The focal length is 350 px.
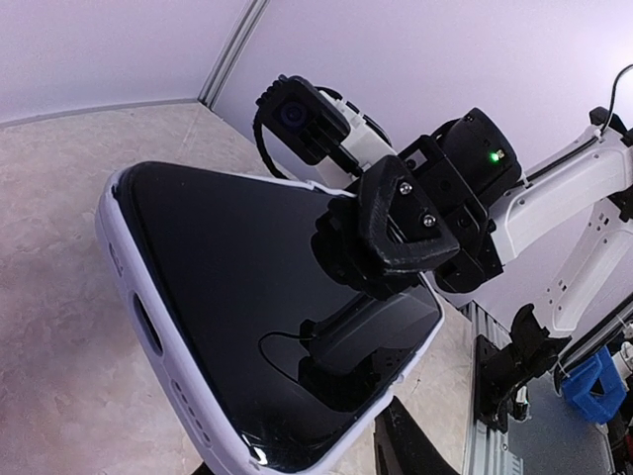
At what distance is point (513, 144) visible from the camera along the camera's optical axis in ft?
1.778

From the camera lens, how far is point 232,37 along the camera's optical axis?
64.4cm

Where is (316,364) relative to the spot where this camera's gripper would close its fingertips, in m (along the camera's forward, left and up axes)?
(-0.021, 0.001, 0.023)

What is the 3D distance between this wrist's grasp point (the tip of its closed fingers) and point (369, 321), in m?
0.031

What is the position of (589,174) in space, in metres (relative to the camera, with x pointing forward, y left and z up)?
(0.251, -0.251, 0.059)

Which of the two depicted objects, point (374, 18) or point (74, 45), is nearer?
point (74, 45)

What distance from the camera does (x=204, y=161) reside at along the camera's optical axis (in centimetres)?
51.2

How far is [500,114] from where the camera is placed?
0.533 meters

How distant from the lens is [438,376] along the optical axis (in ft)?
1.431

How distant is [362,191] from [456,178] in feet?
0.208

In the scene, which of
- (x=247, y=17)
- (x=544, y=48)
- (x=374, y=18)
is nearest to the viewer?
(x=544, y=48)

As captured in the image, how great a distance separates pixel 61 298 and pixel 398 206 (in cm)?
27.0

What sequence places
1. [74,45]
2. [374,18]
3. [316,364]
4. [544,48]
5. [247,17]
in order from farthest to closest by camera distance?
1. [247,17]
2. [374,18]
3. [544,48]
4. [74,45]
5. [316,364]

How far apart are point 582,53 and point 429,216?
0.569m

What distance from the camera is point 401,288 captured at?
145 mm

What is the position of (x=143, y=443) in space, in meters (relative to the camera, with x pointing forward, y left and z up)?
(0.197, 0.123, -0.145)

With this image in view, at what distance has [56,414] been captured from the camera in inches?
6.77

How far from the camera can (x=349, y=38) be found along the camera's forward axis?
1.926 ft

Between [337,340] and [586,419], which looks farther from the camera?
[586,419]

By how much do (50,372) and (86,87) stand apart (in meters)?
0.438

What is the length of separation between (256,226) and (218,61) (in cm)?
72.4

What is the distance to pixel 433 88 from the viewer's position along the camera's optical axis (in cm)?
56.4

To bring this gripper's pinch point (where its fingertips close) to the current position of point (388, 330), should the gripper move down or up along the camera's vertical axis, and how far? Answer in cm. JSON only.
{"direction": "up", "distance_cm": 2.1}

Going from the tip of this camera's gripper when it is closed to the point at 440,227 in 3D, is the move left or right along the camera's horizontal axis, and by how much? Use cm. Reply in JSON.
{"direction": "right", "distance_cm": 6.4}

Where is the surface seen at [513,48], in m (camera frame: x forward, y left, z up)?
(0.480, -0.341, 0.329)

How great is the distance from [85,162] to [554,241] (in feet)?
2.577

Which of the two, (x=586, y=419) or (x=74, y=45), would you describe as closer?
(x=74, y=45)
